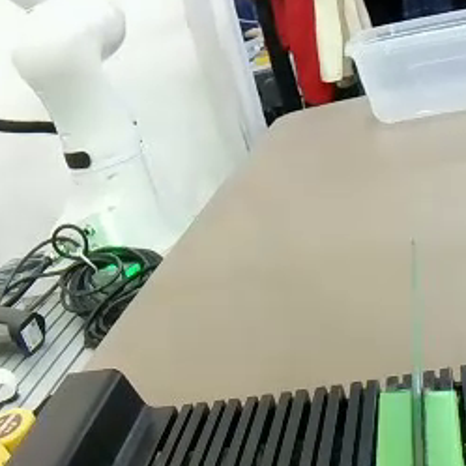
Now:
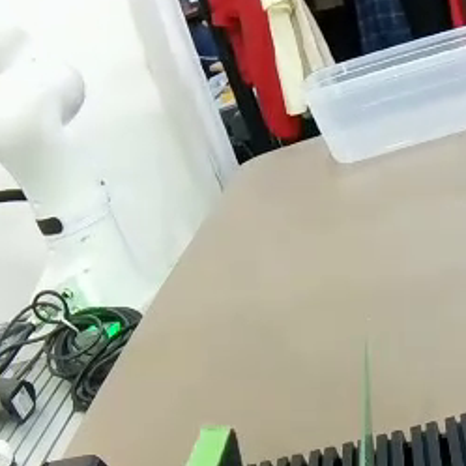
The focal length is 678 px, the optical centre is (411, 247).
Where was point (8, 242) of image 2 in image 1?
[30, 179]
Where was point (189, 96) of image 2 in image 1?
[225, 55]
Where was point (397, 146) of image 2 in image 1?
[441, 110]
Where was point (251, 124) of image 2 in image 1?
[284, 90]
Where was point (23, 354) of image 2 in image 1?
[37, 288]
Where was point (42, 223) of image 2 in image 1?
[69, 157]
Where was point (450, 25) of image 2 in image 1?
out of view
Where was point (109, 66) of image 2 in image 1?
[148, 16]
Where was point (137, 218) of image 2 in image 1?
[161, 170]
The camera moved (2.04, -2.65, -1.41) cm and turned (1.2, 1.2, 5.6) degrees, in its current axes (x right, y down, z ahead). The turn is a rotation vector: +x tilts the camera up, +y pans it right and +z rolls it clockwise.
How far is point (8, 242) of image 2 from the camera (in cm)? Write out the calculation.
Same point in image 1: (30, 179)
Lens distortion: too large to triangulate
Depth by eye ≈ 184.4 cm
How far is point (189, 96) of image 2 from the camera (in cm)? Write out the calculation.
Same point in image 1: (225, 55)
Lens distortion: too large to triangulate
Depth by eye ≈ 213.9 cm
